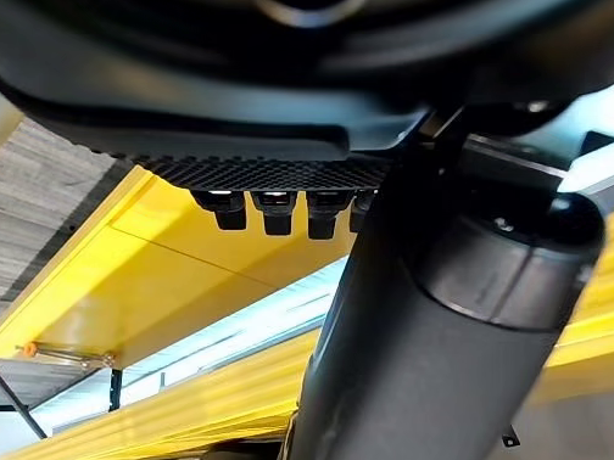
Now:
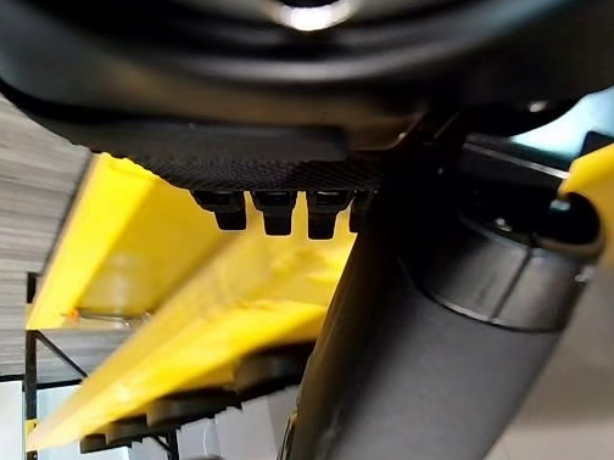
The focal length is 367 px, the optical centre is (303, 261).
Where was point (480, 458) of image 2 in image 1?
on the gripper
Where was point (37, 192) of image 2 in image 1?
[21, 224]
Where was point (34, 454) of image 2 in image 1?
out of view
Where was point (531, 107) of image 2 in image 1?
on the gripper
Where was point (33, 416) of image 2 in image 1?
out of view
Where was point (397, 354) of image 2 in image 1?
on the gripper
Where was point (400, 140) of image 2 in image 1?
on the gripper
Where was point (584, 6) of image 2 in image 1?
on the gripper
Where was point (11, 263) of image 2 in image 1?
out of view
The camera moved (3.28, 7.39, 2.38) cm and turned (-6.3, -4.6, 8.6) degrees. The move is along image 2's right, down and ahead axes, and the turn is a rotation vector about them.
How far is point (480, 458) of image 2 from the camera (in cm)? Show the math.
Same point in image 1: it moves with the camera, so can't triangulate
Depth ~ 7.3 cm
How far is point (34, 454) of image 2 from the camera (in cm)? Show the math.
Same point in image 1: out of view, so can't triangulate
Depth ~ 100.9 cm
